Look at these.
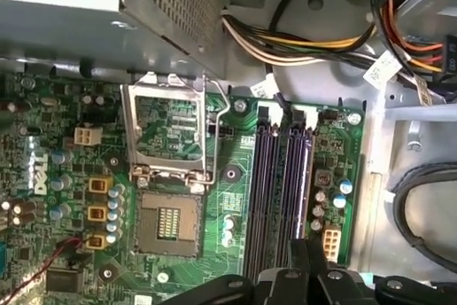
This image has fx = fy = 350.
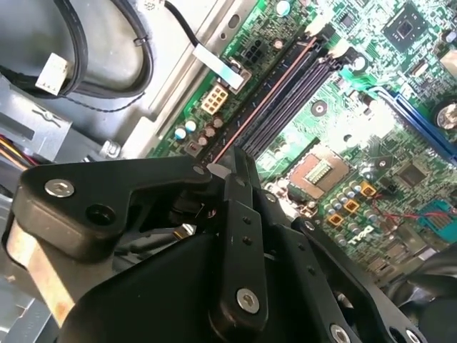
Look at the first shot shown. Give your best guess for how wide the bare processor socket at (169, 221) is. ~40mm
